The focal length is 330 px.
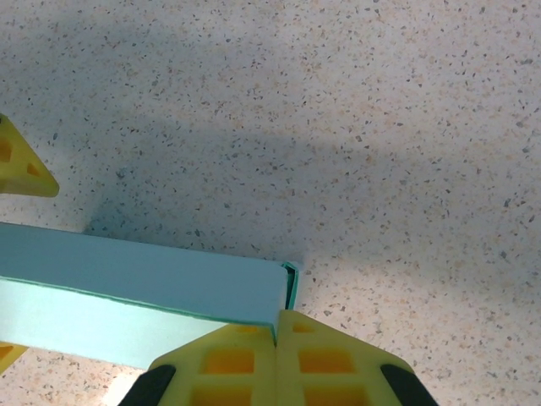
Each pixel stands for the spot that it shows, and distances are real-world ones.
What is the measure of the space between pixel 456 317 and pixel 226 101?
203 millimetres

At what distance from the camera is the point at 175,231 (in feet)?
0.731

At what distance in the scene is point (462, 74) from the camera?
219 millimetres

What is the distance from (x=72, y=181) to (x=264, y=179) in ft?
0.462

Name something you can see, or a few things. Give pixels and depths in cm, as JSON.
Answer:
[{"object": "paper box", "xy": [144, 283], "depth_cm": 9.4}]

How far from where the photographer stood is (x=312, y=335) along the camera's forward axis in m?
0.076

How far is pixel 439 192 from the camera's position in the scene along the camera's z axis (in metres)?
0.207

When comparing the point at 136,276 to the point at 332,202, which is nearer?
the point at 136,276

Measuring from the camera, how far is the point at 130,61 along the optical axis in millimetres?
251

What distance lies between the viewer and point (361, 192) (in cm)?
21.3

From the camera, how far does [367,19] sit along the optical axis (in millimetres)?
234

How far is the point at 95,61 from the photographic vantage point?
255mm

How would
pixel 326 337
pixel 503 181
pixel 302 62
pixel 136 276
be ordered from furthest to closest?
pixel 302 62 > pixel 503 181 > pixel 136 276 > pixel 326 337

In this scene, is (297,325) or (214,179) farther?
(214,179)

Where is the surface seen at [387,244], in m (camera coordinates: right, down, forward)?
(0.072, 0.024, 0.205)

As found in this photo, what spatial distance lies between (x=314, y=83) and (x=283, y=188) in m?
0.078

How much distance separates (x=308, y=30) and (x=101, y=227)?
0.203 m

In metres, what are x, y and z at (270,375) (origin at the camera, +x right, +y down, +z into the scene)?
(0.000, 0.031, 0.061)
